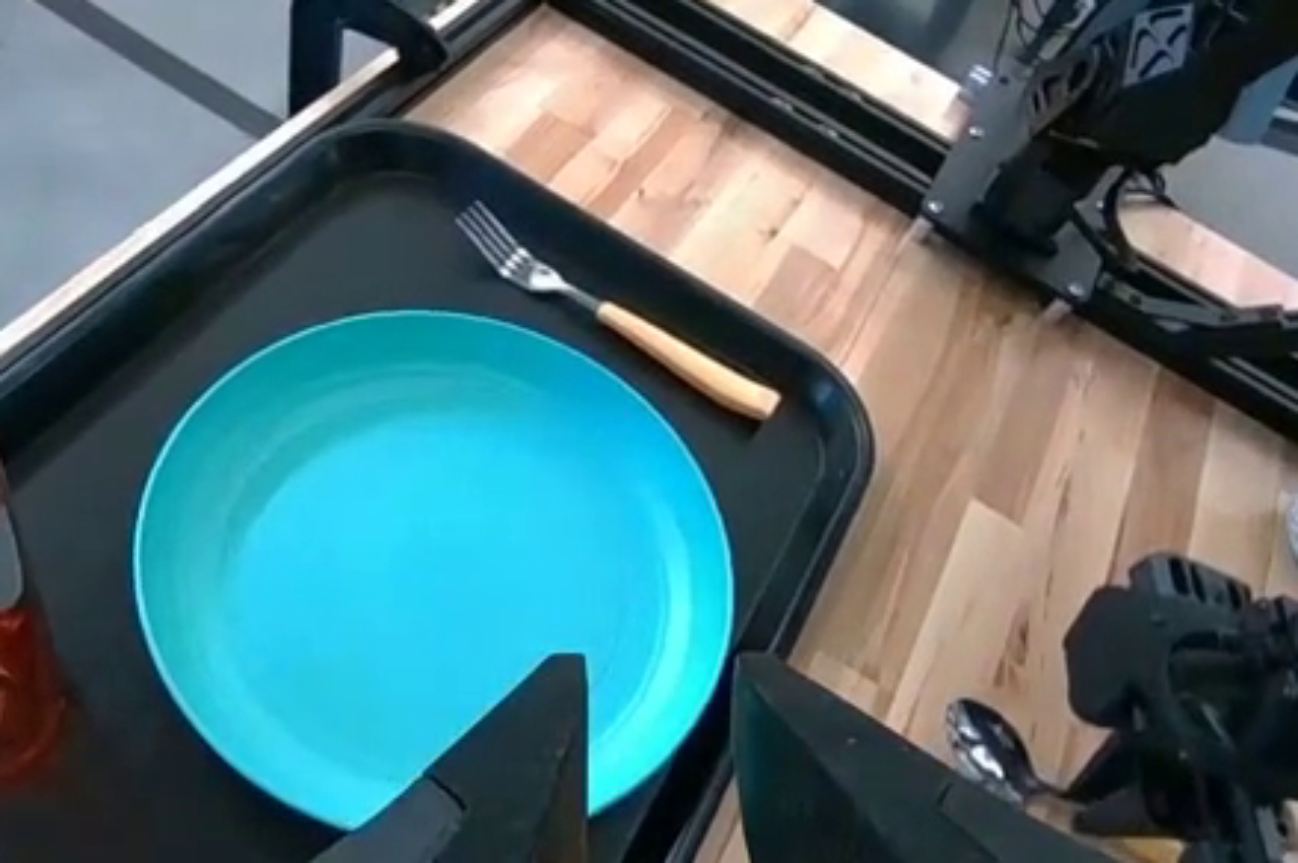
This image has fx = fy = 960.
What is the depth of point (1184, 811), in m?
0.374
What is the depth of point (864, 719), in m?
0.088
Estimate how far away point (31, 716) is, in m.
0.332
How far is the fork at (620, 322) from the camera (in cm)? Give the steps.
Actual size ≈ 20.9 cm
Opposite edges: (459, 219), (765, 416)
Size in pixels = √((765 - 459)² + (416 - 219)²) = 364 px
Depth = focal length · actual size / size in pixels = 960 · 20.9 / 364 = 55.1 cm
